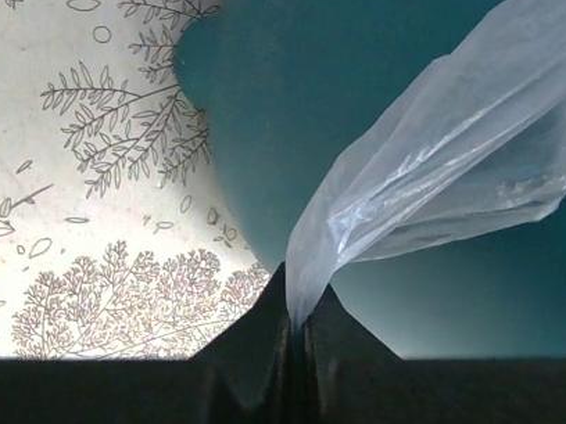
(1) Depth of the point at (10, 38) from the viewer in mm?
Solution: It's 181 mm away.
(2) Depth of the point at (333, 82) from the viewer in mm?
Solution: It's 168 mm away.
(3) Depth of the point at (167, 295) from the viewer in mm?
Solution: It's 245 mm away.
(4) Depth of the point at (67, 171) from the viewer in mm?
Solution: It's 203 mm away.
